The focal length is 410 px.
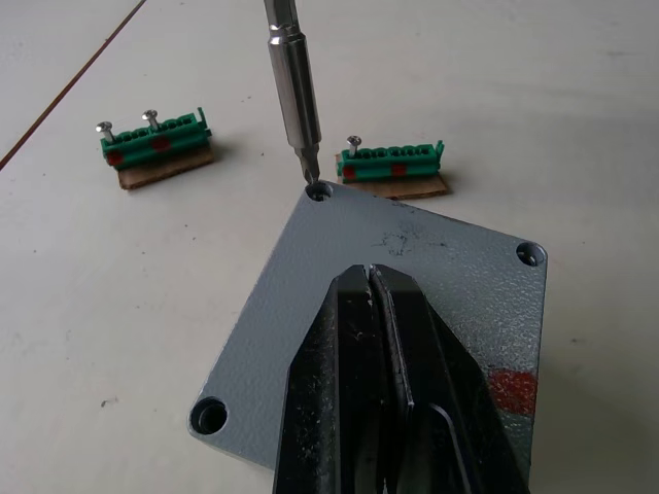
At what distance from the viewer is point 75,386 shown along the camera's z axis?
5.64 inches

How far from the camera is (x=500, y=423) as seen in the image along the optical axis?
0.06 metres

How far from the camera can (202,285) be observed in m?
0.17

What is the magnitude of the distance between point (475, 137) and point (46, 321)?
0.21 m

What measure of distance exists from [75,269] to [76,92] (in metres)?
0.12

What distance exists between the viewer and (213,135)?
212 mm

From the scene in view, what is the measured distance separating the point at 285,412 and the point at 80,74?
257mm

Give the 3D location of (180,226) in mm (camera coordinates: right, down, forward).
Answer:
(-67, -9, 181)

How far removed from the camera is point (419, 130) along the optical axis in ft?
0.71

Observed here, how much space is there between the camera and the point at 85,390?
0.468ft

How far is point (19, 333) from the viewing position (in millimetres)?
153

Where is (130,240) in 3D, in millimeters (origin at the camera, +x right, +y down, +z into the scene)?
(-88, -3, 176)

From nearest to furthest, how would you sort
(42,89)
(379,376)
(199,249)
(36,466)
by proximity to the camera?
(379,376) < (36,466) < (199,249) < (42,89)

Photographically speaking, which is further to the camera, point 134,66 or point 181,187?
point 134,66

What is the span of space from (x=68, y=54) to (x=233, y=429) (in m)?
0.26

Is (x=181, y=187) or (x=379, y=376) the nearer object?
(x=379, y=376)

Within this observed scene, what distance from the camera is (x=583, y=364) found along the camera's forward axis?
153mm

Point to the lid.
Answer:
(412, 267)
